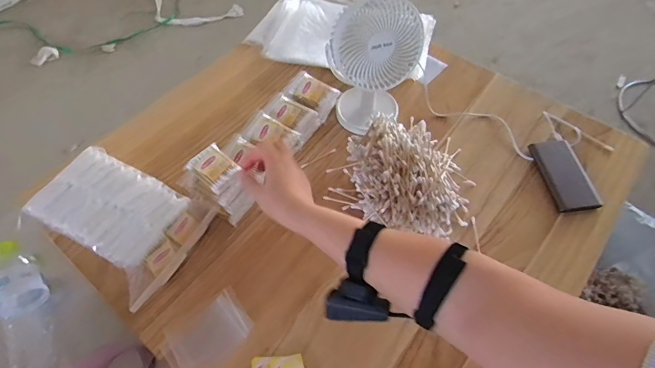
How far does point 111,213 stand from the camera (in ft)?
1.773

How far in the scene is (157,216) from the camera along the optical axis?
534 millimetres

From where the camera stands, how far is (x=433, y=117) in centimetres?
73.3

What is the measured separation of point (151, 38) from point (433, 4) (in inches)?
51.75

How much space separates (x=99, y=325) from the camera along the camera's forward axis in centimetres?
63.9

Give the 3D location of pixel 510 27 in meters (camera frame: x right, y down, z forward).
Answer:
(0.789, -0.674, 1.685)

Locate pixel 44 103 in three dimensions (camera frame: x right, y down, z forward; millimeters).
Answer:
(-1054, -301, 1460)

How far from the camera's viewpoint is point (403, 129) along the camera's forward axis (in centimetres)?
64.3

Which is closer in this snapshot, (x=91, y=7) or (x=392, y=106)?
(x=392, y=106)

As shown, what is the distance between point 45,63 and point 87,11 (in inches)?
14.55

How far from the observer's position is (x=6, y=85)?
1498 mm

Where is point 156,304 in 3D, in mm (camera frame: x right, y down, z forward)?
(-234, 165, 539)

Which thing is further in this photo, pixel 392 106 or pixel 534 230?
pixel 392 106

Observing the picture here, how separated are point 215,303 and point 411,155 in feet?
1.134

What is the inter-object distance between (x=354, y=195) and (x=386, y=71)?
20.2 cm

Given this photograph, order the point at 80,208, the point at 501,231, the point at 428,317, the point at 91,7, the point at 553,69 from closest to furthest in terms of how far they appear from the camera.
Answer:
the point at 428,317, the point at 80,208, the point at 501,231, the point at 553,69, the point at 91,7

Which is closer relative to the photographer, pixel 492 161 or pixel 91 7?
pixel 492 161

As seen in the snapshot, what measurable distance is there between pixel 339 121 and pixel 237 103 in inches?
8.37

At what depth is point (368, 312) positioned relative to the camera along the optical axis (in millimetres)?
418

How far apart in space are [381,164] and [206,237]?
0.937 ft

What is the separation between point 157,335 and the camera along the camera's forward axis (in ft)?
1.696

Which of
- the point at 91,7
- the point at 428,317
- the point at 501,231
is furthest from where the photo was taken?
the point at 91,7

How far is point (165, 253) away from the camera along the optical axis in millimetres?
543
